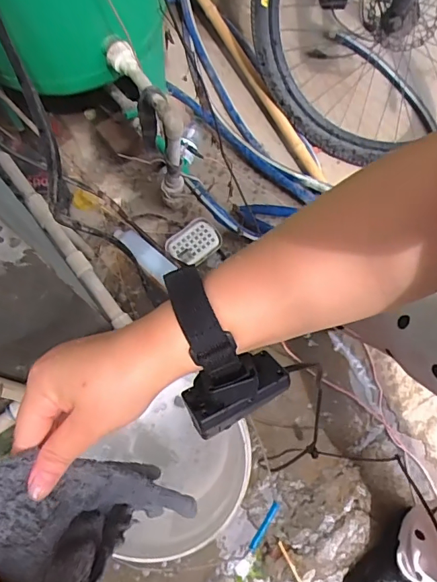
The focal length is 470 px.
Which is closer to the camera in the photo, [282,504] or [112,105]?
[282,504]

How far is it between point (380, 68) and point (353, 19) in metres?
0.206

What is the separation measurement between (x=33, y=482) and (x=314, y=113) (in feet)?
3.644

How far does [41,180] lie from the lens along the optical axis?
3.406ft

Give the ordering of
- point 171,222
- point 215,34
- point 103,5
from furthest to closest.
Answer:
1. point 215,34
2. point 171,222
3. point 103,5

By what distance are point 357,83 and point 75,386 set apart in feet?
4.040

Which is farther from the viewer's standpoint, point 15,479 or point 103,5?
point 103,5

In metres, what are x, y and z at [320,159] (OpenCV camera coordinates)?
(0.264, -0.341, 1.216)

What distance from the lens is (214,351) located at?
277 mm

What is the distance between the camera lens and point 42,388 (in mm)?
281

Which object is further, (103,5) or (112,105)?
(112,105)

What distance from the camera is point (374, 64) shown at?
127.1 cm

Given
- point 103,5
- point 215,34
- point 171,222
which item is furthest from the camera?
point 215,34

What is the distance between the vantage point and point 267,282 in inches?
10.69

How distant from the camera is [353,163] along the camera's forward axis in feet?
4.042

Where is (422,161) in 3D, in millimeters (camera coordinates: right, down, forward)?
(113, -71, 258)

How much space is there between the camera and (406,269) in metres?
0.260

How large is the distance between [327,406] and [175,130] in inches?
26.28

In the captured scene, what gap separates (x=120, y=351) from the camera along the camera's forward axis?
0.282 m

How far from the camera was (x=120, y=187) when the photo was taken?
120.7cm

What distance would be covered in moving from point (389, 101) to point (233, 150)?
46.0 cm

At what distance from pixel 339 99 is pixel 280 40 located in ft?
0.752

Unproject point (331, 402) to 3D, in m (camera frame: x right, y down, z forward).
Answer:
(0.253, 0.250, 1.047)
